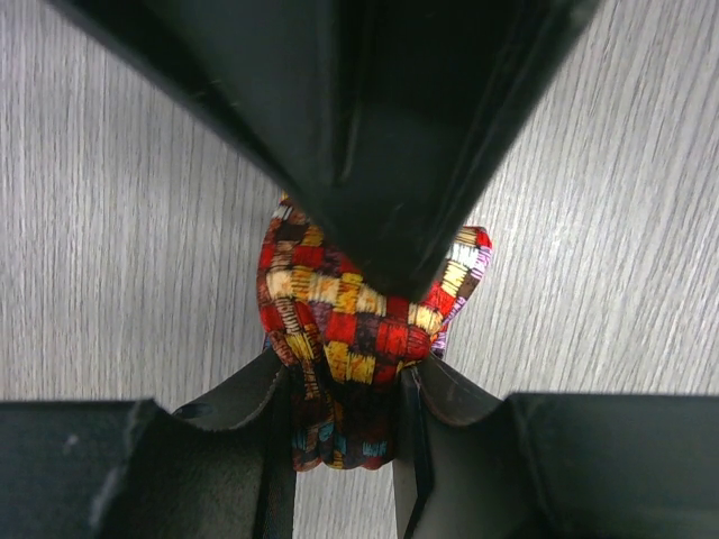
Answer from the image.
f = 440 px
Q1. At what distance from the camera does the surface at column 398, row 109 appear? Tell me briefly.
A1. 6.4 centimeters, roughly.

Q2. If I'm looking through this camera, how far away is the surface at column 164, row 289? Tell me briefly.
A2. It's roughly 16.6 centimeters from the lens.

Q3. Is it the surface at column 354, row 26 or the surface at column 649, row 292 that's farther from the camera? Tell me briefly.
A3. The surface at column 649, row 292 is further away.

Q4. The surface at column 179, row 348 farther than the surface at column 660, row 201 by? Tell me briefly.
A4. About 2.3 centimeters further away.

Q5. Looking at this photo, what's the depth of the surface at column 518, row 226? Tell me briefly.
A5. I'd say 15.2 centimeters.

